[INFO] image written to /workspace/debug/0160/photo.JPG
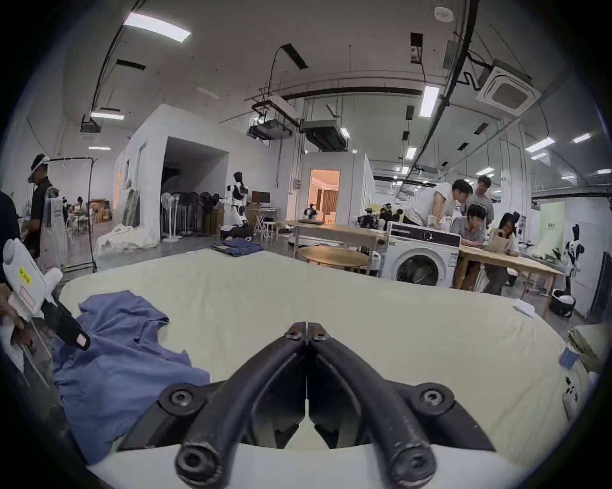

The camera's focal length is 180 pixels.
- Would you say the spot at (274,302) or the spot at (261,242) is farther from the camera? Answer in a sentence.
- Comparing the spot at (274,302) with the spot at (261,242), the object at greater depth is the spot at (261,242).
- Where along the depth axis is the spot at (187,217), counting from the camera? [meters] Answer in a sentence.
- The spot at (187,217) lies at roughly 4.11 metres from the camera.
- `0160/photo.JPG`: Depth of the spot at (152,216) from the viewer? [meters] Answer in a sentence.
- Seen from the camera, the spot at (152,216) lies at a depth of 2.81 metres.
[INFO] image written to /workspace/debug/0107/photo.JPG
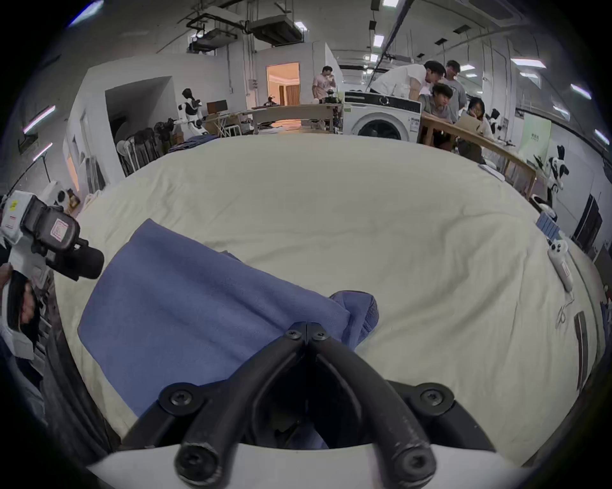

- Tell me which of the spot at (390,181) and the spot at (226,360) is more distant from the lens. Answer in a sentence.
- Between the spot at (390,181) and the spot at (226,360), the one lying at greater depth is the spot at (390,181).
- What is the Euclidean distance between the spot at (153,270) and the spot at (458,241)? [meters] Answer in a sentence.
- From the spot at (153,270) to the spot at (458,241) it is 0.36 metres.
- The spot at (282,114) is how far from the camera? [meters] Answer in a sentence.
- The camera is separated from the spot at (282,114) by 1.26 metres.
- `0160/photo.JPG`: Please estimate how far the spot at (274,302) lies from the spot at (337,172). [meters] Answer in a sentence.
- The Euclidean distance from the spot at (274,302) to the spot at (337,172) measures 6.39 metres.
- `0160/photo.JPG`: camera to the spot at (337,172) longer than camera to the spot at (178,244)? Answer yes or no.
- yes
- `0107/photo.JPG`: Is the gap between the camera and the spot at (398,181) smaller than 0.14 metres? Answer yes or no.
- no
